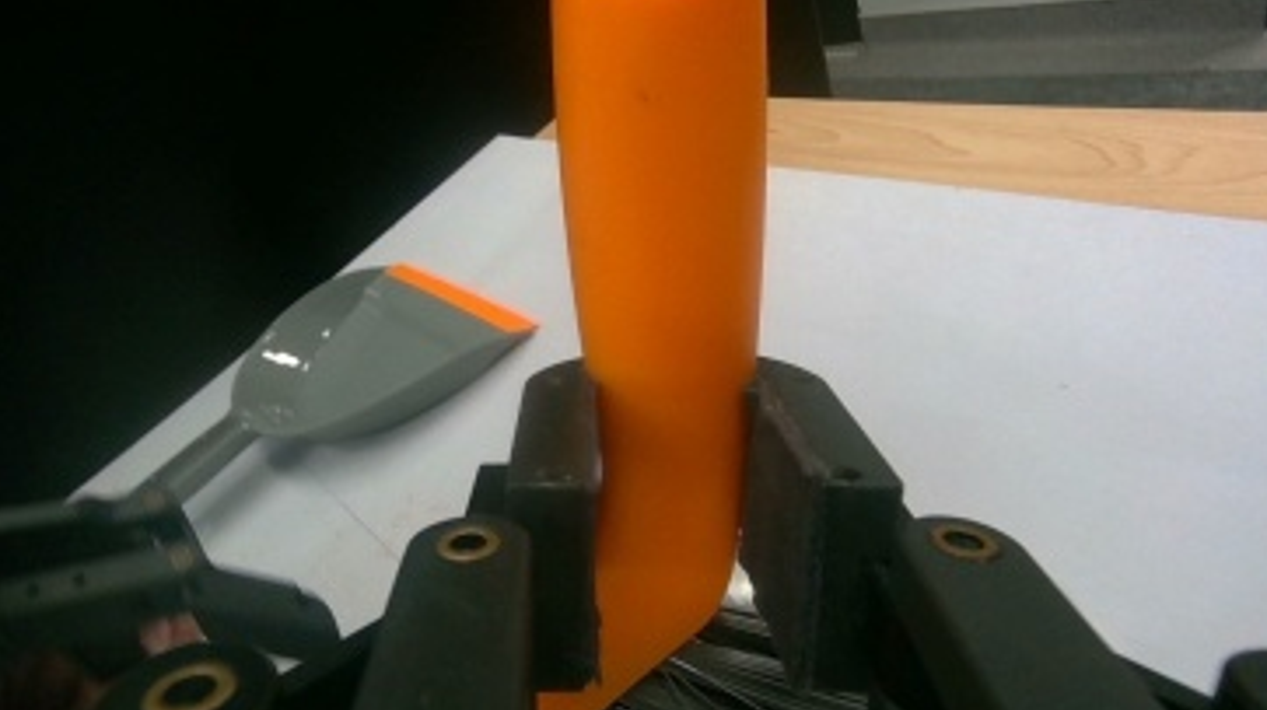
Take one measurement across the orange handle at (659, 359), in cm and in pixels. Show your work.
True size ≈ 2.1 cm
Edges: (585, 358), (753, 362)
Apparent size = √((753 - 585)² + (362 - 358)²) = 168 px
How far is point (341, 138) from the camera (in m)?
0.722
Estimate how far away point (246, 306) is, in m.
0.693
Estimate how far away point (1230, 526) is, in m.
0.217
